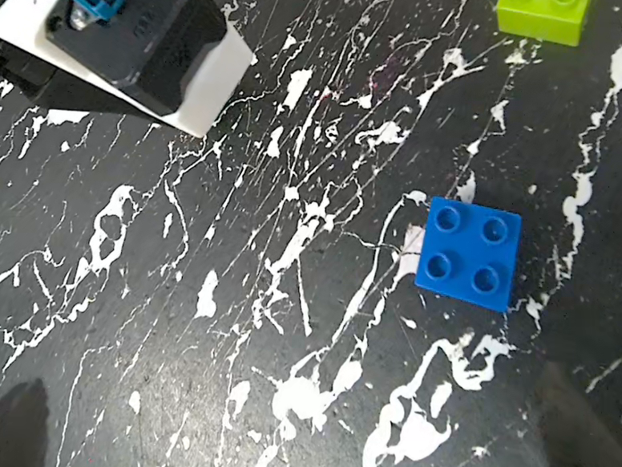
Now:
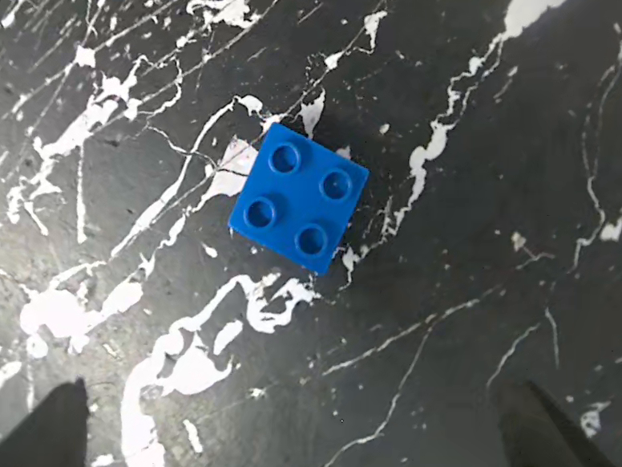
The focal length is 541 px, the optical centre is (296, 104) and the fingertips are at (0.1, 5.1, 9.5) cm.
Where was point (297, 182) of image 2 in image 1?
[462, 236]
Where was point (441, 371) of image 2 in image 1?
out of view
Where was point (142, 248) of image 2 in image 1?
[355, 330]
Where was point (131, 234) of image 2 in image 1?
[344, 320]
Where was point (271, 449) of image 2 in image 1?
out of view
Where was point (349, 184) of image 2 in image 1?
[504, 227]
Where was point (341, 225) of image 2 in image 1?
[509, 267]
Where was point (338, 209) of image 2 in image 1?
[502, 250]
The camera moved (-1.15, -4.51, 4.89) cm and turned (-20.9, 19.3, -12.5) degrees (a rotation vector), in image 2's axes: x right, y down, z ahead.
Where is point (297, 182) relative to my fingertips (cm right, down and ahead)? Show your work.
In image 1: (462, 236)
Lens distortion: small
With the camera's turn undone = (462, 236) rotated by (20.9, -19.3, 12.5) degrees = (263, 46)
Shift in y = 46 - 182 = -136 px
Pixels from centre = 46 - 104 = -58 px
Depth = (focal length · move down - pixels from centre · move ahead) / shift = (541 · (-4.51) - (-58) · 4.89) / (-136) = (-2439.91 - (-283.62)) / (-136) = -2156.29 / (-136) = 15.9 cm
Right of the camera ≈ 0.0 cm
Down from the camera ≈ 2.1 cm
Offset = (right, down, depth) - fingertips = (0.0, 2.1, 15.9) - (0.1, 5.1, 9.5) = (-0.1, -3.0, 6.4) cm
Between the fingers? no
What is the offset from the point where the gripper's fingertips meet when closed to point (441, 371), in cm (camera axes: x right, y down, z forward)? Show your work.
In image 1: out of view, so can't triangulate
Depth ≈ 17.0 cm
Right of the camera ≈ 4.6 cm
Down from the camera ≈ 7.8 cm
Offset = (right, down, depth) - fingertips = (4.6, 7.8, 17.0) - (0.1, 5.1, 9.5) = (4.5, 2.7, 7.5) cm
Between the fingers? no
